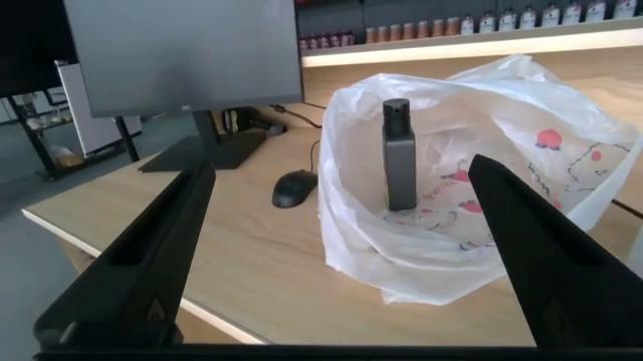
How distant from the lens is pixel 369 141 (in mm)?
428

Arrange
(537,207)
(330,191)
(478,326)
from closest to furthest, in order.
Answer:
(537,207), (478,326), (330,191)

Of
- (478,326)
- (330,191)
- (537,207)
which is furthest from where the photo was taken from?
(330,191)

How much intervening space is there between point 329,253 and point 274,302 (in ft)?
0.228

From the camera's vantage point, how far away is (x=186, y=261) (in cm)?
9.5

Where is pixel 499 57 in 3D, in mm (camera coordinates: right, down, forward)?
(260, -181, 477)

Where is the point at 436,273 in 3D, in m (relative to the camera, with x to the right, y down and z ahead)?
(0.106, 0.082, 0.300)

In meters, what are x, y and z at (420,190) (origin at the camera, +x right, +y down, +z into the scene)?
(0.141, 0.011, 0.464)

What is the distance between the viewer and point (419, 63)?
0.555 m

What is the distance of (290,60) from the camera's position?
23.30 inches

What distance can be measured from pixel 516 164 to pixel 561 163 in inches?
2.21

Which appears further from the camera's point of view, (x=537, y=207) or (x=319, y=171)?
(x=319, y=171)

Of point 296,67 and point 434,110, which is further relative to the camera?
point 296,67

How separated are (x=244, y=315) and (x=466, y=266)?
0.208 m

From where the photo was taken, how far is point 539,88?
1.196 ft

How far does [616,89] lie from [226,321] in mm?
601

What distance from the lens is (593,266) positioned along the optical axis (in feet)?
0.240

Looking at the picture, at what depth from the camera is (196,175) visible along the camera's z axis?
4.27 inches

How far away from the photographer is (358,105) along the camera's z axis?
1.361 feet

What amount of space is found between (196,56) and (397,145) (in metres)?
0.463

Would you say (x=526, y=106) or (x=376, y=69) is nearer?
(x=526, y=106)

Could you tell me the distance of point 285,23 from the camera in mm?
579

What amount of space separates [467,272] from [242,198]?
34.4cm
